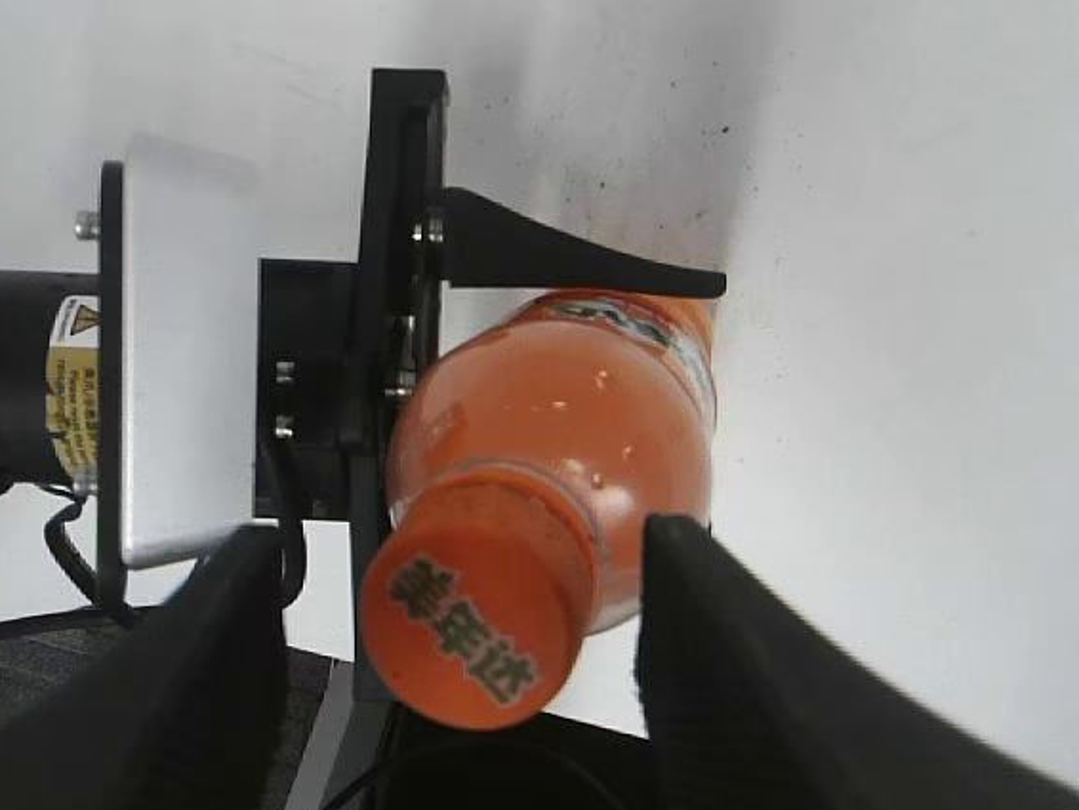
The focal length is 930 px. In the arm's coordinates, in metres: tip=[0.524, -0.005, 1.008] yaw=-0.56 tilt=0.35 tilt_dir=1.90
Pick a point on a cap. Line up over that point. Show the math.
Cap: pixel (473, 620)
Where the gripper would land: (464, 588)
Error right in the image ≈ 0.004 m
Error up in the image ≈ 0.000 m
Image right, in the arm's axes = (cos(yaw), sin(yaw)) = (cos(-0.56), sin(-0.56)) = (0.847, -0.531)
Image up, in the arm's axes = (-sin(yaw), cos(yaw)) = (0.531, 0.847)
Move = error right × image right + error up × image up = 0.004 × (0.847, -0.531) + 0.000 × (0.531, 0.847) = (0.003, -0.002) m
Target = tip + move = (0.524, -0.005) + (0.003, -0.002) = (0.527, -0.007) m
Distance to move = √(0.003² + (-0.002)²) = 0.004 m
Lined up to begin with (within 0.02 m)? 0.004 < 0.02, so yes
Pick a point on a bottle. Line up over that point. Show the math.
Bottle: pixel (591, 416)
Where the gripper would land: (464, 588)
Error right in the image ≈ 0.012 m
Error up in the image ≈ 0.016 m
Image right, in the arm's axes = (cos(yaw), sin(yaw)) = (cos(-0.56), sin(-0.56)) = (0.847, -0.531)
Image up, in the arm's axes = (-sin(yaw), cos(yaw)) = (0.531, 0.847)
Move = error right × image right + error up × image up = 0.012 × (0.847, -0.531) + 0.016 × (0.531, 0.847) = (0.019, 0.007) m
Target = tip + move = (0.524, -0.005) + (0.019, 0.007) = (0.543, 0.002) m
Distance to move = √(0.019² + 0.007²) = 0.02025 m
Lined up to begin with (within 0.02 m)? 0.02025 ≥ 0.02, so no
